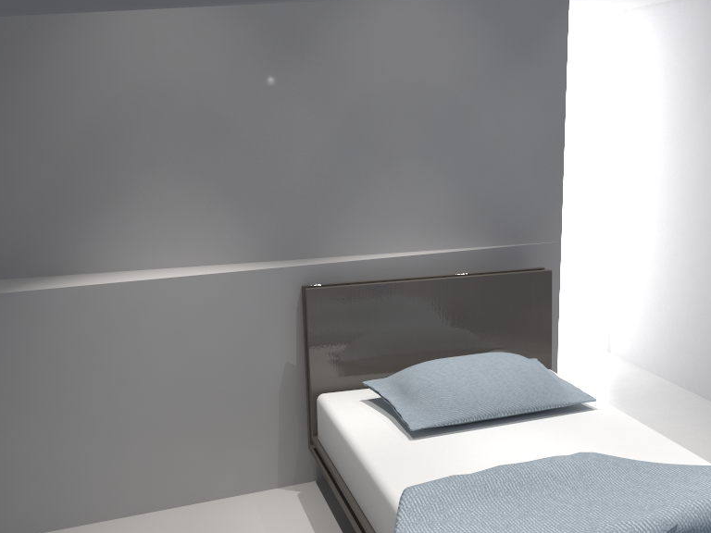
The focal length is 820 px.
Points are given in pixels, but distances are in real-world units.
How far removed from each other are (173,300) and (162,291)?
0.17 feet

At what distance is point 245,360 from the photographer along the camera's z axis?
3.14m

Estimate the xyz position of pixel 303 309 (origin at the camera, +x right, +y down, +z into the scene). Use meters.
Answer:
(-0.20, 0.17, 3.18)

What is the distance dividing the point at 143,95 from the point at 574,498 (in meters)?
2.04

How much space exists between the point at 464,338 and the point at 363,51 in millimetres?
1200

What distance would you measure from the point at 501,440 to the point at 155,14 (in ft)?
6.34

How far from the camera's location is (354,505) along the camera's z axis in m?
2.61

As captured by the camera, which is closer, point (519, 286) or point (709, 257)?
point (519, 286)

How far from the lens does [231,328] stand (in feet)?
10.2

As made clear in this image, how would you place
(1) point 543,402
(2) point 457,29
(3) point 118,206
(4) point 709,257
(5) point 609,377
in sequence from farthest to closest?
(5) point 609,377 > (4) point 709,257 > (2) point 457,29 > (3) point 118,206 > (1) point 543,402

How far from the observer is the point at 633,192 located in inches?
185

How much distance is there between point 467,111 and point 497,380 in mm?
1161

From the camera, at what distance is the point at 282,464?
3.27 m

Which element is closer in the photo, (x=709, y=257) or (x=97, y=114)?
(x=97, y=114)

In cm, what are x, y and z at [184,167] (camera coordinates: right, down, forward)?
(-65, -37, 312)

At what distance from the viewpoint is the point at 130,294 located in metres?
2.93

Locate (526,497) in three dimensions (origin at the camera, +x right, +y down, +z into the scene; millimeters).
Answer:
(449, 607, 2148)

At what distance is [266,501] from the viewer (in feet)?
10.4

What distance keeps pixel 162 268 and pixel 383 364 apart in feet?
3.07

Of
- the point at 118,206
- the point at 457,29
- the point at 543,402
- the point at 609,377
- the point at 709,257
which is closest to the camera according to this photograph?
the point at 543,402

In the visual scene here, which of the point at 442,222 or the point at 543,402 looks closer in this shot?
the point at 543,402

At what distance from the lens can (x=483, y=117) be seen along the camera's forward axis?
3.41m

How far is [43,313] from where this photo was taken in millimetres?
2829
